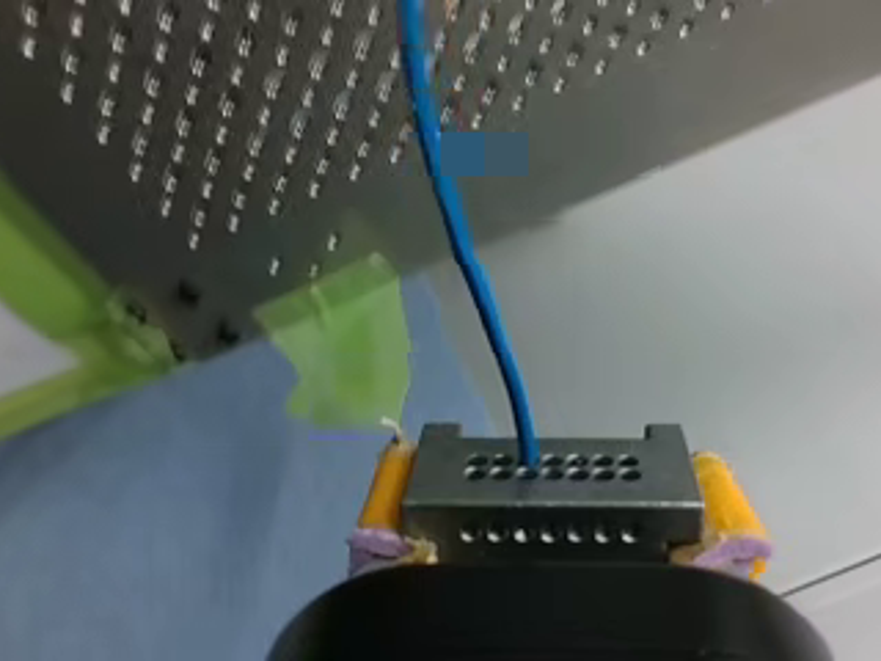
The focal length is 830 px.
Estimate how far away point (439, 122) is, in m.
0.355
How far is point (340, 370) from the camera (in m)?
0.423
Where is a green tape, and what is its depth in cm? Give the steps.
Location: (334, 323)
Endpoints: (295, 368), (407, 329)
Size in pixels = sqrt((407 - 295)^2 + (368 - 329)^2) = 119 px
Real size ≈ 5.9 cm
Distance = focal length * real size / size in pixels = 830 * 5.9 / 119 = 41.2 cm
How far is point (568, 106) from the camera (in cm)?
36.5
